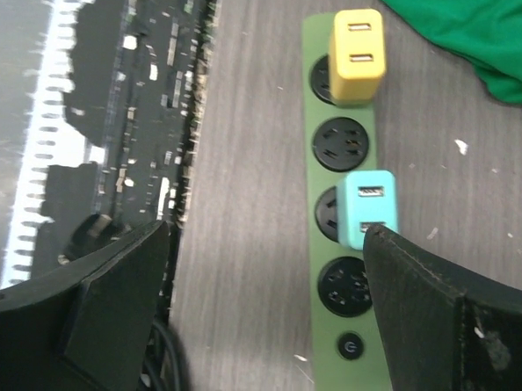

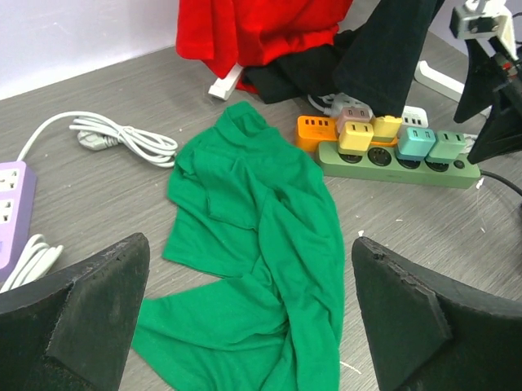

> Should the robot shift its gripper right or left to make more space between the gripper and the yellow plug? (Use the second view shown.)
left
